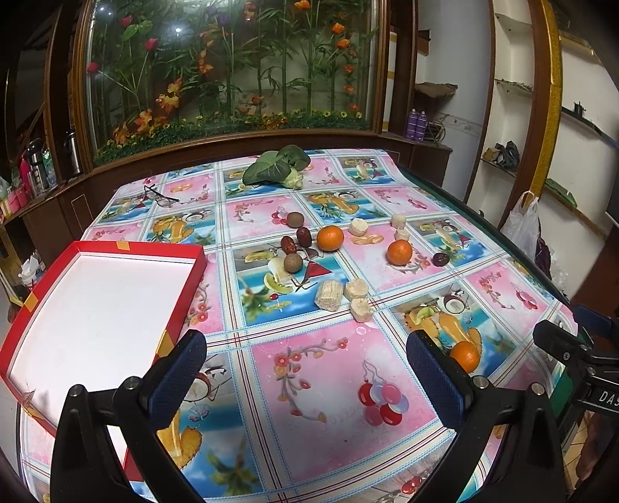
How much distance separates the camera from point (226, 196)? 423 millimetres
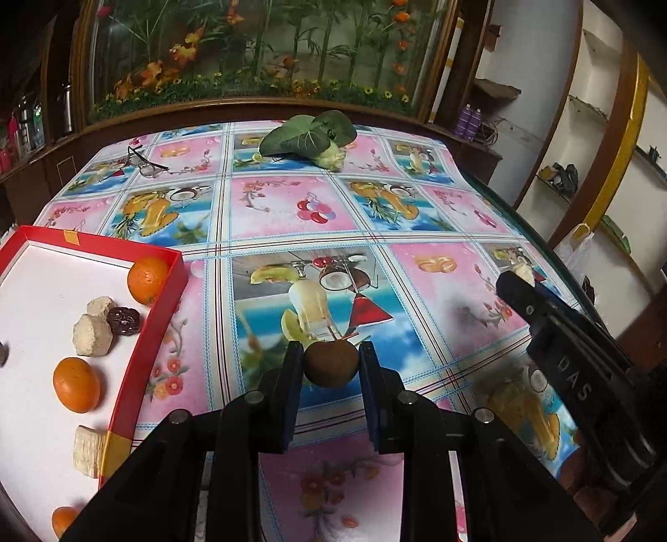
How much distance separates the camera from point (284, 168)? 317 millimetres
